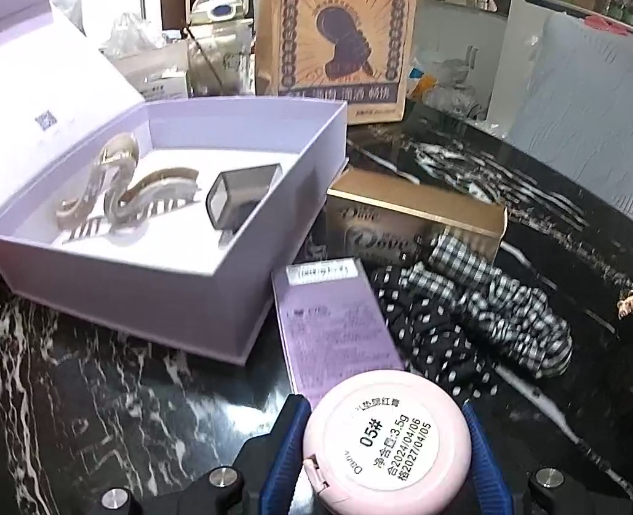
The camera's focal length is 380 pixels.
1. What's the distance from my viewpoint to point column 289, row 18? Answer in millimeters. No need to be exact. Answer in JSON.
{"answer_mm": 312}
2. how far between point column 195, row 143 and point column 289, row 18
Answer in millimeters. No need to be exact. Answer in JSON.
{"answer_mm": 154}
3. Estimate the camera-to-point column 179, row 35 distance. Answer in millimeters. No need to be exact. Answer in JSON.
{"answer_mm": 799}
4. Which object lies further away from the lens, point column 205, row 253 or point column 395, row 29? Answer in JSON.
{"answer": "point column 395, row 29"}
